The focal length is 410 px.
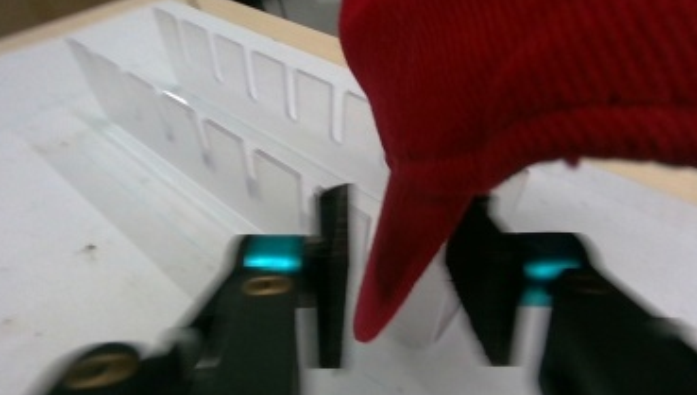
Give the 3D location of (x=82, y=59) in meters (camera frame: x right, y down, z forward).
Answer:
(-0.181, -0.094, 0.282)

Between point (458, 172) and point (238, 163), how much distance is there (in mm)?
157

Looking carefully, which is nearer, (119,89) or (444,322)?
(444,322)

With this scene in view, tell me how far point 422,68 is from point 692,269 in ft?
0.768

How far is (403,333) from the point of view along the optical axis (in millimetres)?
195

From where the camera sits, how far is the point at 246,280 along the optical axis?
0.071 meters

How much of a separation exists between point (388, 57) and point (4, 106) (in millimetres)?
399

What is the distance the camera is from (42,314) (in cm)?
20.8

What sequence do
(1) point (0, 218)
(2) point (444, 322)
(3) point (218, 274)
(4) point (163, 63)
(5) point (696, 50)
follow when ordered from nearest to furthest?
1. (5) point (696, 50)
2. (2) point (444, 322)
3. (3) point (218, 274)
4. (1) point (0, 218)
5. (4) point (163, 63)

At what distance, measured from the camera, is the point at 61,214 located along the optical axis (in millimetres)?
257

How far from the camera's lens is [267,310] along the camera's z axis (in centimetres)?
6.3

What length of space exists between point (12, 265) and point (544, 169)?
331 millimetres

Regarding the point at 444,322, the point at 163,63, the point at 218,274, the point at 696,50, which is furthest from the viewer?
the point at 163,63

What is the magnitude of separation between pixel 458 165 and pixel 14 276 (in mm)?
258

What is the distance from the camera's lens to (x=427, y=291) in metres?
0.164

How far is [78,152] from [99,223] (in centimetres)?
8.2

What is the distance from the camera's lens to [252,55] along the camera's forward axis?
27.0 cm

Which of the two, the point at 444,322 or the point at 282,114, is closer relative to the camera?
the point at 444,322

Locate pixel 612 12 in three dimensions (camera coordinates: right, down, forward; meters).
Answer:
(0.031, -0.022, 0.047)

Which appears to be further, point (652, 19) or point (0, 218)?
point (0, 218)

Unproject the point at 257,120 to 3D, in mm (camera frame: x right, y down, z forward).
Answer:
(-68, -58, 312)

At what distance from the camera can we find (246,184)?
0.220 meters

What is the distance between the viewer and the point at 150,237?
0.794 feet
